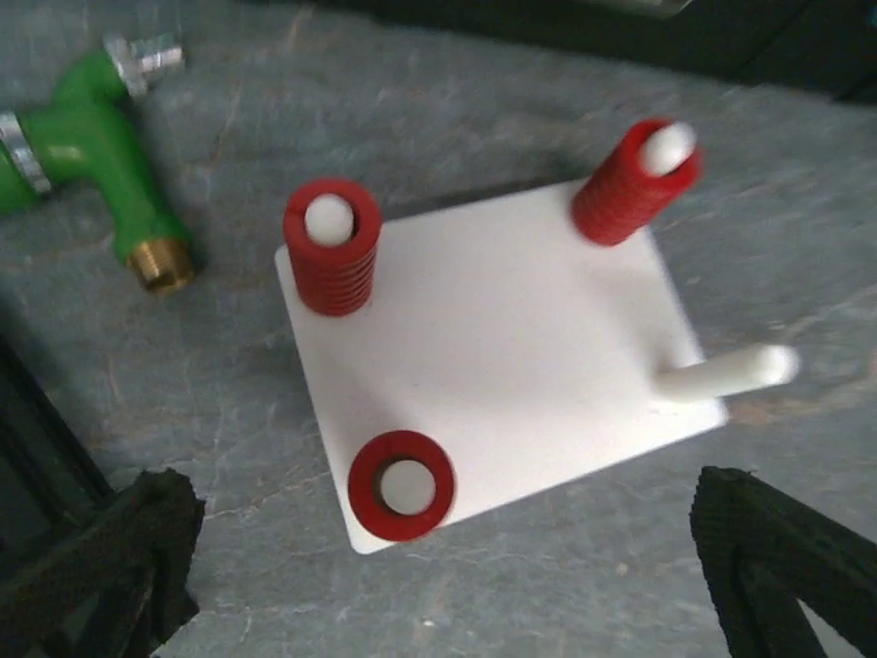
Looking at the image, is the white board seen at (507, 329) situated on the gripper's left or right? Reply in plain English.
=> Should be right.
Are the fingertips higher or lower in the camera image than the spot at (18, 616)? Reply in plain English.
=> The fingertips are higher in the camera image.
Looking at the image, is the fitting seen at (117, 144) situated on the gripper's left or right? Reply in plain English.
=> Should be left.
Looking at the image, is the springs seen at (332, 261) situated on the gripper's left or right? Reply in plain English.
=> Should be left.
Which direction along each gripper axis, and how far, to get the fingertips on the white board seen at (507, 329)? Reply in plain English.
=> The gripper should go 2.3 cm right, 2.1 cm down and 12.7 cm forward.
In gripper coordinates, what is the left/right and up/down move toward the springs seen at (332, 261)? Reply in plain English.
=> The alignment correction needed for the springs seen at (332, 261) in the gripper frame is 3.6 cm left and 2.2 cm up.
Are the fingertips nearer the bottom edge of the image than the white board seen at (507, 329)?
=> Yes.
